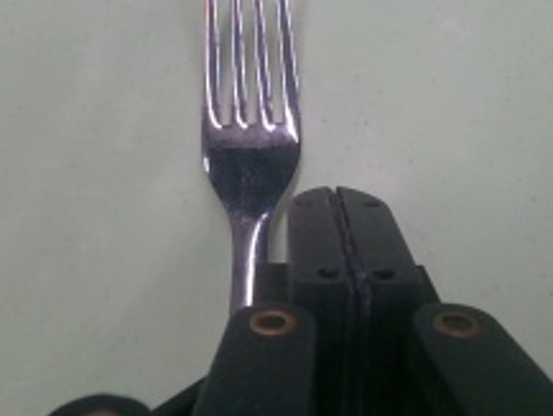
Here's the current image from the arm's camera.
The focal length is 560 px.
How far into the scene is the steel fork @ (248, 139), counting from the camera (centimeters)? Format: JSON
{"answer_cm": 13.7}
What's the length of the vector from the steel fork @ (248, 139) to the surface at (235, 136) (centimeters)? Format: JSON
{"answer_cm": 0.3}
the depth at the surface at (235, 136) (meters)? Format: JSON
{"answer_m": 0.138}
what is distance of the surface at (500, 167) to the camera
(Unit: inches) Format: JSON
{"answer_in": 5.2}
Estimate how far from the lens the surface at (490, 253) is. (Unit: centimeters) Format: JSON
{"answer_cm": 12.8}
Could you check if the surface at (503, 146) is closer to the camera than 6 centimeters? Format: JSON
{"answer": false}
